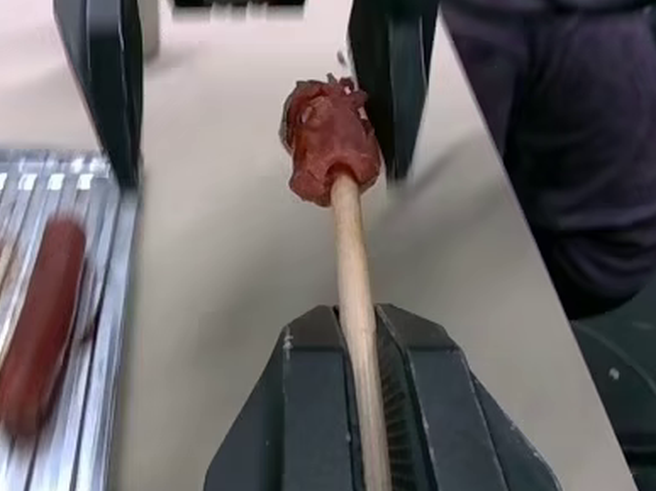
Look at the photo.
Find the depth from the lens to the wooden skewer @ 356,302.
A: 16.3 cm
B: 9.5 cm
B

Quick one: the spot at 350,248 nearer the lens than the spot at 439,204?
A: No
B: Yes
B

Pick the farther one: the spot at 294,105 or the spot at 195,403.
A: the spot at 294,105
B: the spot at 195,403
B

